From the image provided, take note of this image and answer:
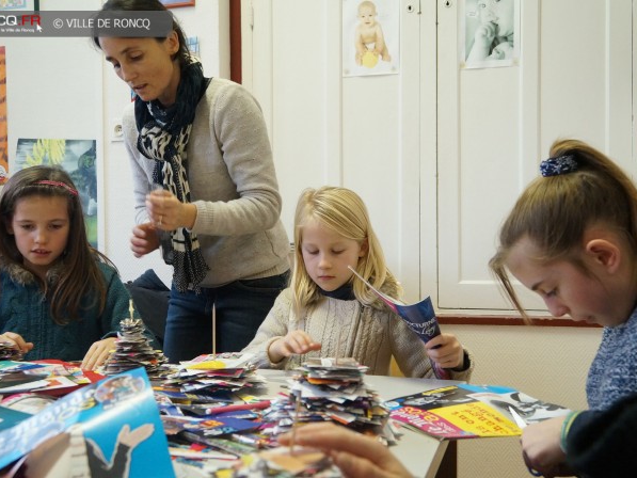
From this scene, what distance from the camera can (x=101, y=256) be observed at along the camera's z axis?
1.94 meters

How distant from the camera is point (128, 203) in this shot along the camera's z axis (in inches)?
112

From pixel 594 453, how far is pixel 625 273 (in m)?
0.38

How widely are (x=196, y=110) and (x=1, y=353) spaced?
2.54 ft

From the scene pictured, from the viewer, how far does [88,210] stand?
2.90 m

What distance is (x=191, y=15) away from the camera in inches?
107

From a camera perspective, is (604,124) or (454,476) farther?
(604,124)

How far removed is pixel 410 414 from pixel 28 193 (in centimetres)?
131

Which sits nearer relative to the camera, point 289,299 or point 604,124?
point 289,299

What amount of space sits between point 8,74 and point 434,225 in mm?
2239

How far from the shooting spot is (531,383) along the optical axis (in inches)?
98.4

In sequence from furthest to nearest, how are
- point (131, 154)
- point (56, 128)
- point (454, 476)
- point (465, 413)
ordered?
point (56, 128) > point (131, 154) > point (454, 476) > point (465, 413)

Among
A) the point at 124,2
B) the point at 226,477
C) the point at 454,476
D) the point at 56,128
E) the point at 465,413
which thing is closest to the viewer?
the point at 226,477

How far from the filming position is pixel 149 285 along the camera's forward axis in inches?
102

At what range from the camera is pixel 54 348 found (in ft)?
5.51

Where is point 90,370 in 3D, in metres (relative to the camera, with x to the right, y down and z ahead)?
(-0.47, 0.27, 1.28)

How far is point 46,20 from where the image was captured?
3.02 metres

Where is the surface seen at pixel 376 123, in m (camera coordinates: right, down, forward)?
(0.24, -0.49, 2.63)

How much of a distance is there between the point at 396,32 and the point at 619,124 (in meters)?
0.95

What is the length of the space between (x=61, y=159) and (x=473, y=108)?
6.31ft

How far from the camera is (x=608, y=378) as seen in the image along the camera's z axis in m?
0.94

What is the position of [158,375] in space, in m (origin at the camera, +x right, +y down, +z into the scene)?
(-0.32, 0.27, 1.23)

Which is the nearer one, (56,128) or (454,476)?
(454,476)
